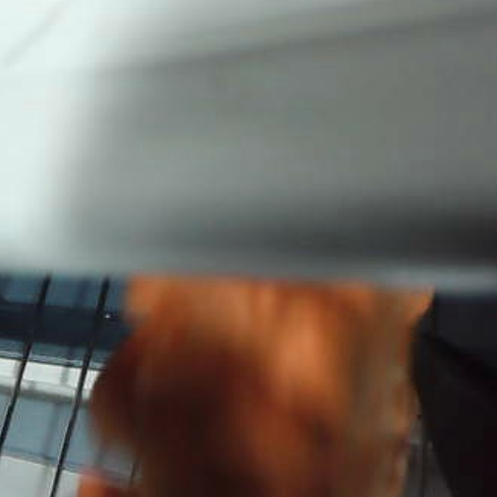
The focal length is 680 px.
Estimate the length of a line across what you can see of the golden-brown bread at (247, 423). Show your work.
True size ≈ 5.4 cm
Opposite edges: (94, 417), (407, 431)
Apparent size = √((407 − 94)² + (431 − 417)²) = 313 px
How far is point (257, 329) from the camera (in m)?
0.11
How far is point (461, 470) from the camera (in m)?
0.10
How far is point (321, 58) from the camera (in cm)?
4.6
